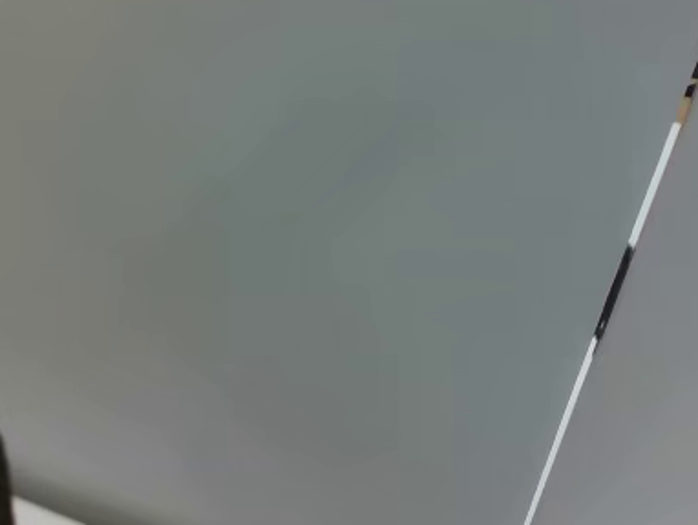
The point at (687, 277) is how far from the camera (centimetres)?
40.9 centimetres

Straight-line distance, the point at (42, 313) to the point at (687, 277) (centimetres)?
27.9 centimetres

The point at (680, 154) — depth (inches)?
15.4 inches

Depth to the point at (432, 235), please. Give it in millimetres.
429 millimetres

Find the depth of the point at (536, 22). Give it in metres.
0.388 metres

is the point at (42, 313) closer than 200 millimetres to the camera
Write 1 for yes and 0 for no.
0

